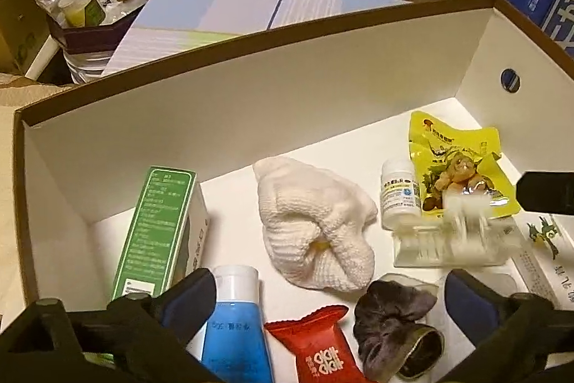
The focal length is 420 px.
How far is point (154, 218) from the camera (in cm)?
21.0
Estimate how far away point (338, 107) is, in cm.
30.6
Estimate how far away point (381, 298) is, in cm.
22.1
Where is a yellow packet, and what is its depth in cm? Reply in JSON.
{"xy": [453, 160], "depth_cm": 31.5}
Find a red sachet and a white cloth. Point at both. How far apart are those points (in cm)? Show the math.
Red sachet: pixel (324, 359), depth ~ 20.9 cm
White cloth: pixel (315, 213), depth ~ 22.4 cm
Gap across the image ~ 7.9 cm
Depth gap = 22.4 - 20.9 = 1.5 cm
Distance = sqrt(gap across the image**2 + depth gap**2) = sqrt(7.9**2 + 1.5**2) = 8.0 cm
